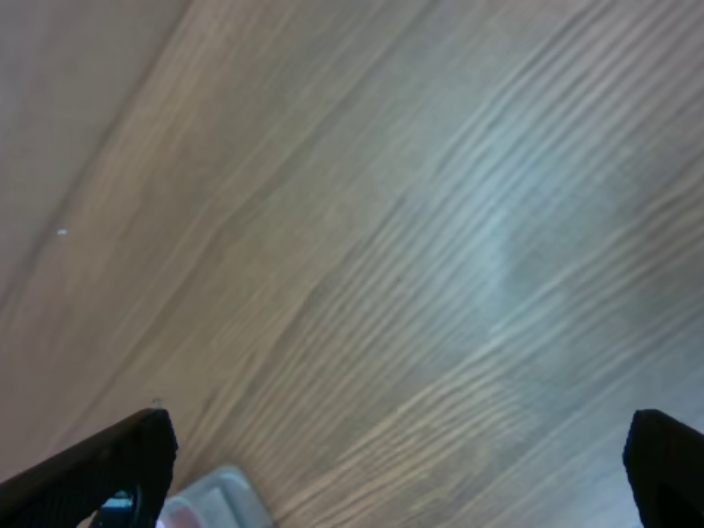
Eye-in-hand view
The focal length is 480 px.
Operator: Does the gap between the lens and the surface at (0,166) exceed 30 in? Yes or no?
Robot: no
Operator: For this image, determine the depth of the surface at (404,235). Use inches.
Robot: 14.3
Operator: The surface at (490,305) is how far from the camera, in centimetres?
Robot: 34.0
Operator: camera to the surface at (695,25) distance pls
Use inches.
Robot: 10.5
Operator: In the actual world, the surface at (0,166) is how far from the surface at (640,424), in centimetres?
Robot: 51.7
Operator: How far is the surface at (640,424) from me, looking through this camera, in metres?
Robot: 0.085
